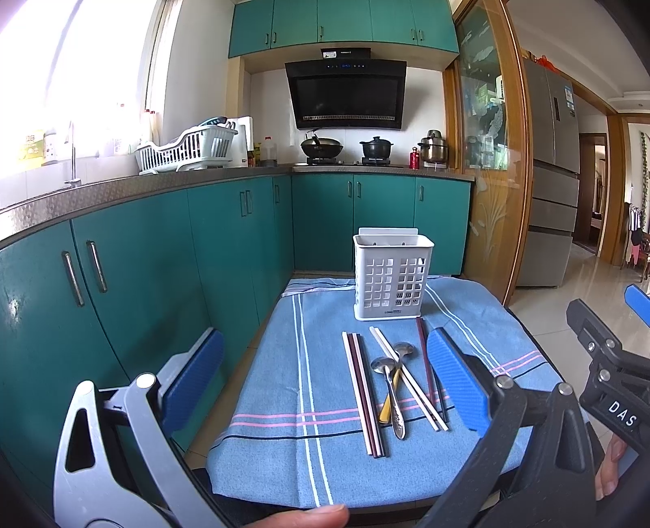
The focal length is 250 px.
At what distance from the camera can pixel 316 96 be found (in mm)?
1700

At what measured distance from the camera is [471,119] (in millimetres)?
1426

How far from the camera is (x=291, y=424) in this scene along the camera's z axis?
262mm

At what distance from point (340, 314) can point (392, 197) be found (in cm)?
130.7

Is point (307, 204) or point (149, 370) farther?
point (307, 204)

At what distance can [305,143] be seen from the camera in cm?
172.8

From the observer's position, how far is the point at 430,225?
65.19 inches

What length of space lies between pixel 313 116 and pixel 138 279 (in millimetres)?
1917

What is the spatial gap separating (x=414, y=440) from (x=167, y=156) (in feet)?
3.69

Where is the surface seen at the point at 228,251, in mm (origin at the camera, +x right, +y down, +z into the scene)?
(-355, -23, 874)

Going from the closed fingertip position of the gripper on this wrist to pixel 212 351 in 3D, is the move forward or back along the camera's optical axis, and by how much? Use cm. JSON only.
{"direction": "back", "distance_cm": 2.7}

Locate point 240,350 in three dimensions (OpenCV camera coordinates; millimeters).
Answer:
(-359, 395, 968)

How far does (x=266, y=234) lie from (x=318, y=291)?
0.75 m

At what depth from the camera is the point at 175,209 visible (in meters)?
0.56

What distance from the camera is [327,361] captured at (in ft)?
1.25

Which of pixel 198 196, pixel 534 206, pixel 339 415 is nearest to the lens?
pixel 339 415

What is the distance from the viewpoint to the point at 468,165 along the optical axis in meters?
1.61

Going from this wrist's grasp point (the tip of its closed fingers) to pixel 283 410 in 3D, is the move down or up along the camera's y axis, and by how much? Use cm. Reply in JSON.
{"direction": "down", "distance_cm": 16.6}

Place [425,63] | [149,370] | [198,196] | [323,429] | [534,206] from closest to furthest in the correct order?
[323,429] → [149,370] → [198,196] → [534,206] → [425,63]

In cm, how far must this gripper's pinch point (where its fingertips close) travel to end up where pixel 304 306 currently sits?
41.0

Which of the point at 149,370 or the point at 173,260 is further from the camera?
the point at 173,260

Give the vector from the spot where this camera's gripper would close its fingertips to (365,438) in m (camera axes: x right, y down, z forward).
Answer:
(0.049, 0.181, 0.109)

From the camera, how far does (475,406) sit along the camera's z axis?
0.07 metres

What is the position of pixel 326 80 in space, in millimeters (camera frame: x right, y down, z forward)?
(6, -1368, 1572)

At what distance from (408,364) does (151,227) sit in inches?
23.67

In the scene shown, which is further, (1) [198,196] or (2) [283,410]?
(1) [198,196]

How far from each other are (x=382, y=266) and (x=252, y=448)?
358 millimetres
